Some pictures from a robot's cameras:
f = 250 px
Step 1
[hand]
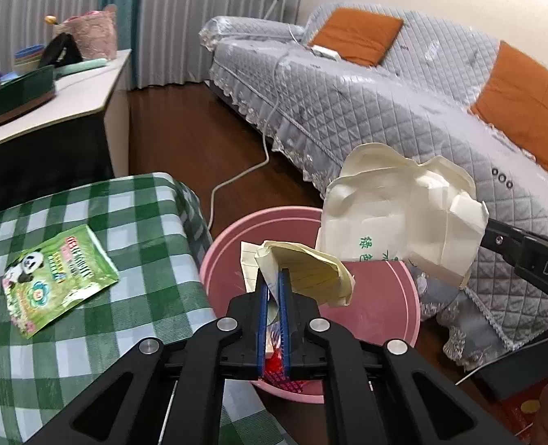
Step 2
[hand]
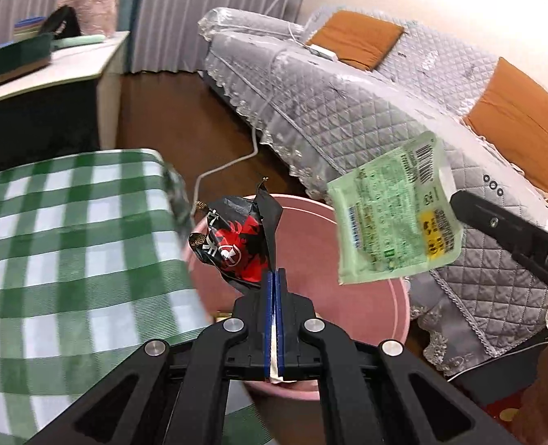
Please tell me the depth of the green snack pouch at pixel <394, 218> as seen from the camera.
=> 17.8 centimetres.
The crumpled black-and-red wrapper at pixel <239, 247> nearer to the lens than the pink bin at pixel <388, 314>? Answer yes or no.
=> Yes.
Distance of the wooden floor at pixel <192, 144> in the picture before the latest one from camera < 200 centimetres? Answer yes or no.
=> Yes.
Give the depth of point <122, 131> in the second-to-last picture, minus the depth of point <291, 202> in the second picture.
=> 12.6 centimetres.
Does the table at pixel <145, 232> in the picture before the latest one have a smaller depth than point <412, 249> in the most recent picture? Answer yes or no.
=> No.
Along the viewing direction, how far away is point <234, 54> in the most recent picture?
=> 98.1 centimetres.
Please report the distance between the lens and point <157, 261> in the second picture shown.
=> 17.1 centimetres.
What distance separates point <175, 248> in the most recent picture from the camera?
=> 18.5 centimetres.
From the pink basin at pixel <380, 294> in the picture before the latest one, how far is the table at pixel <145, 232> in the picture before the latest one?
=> 29.7 centimetres.
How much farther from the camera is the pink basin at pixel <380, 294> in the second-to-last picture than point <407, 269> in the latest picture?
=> 14.6 centimetres.
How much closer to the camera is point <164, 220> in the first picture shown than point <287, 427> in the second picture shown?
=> 9.4 centimetres.
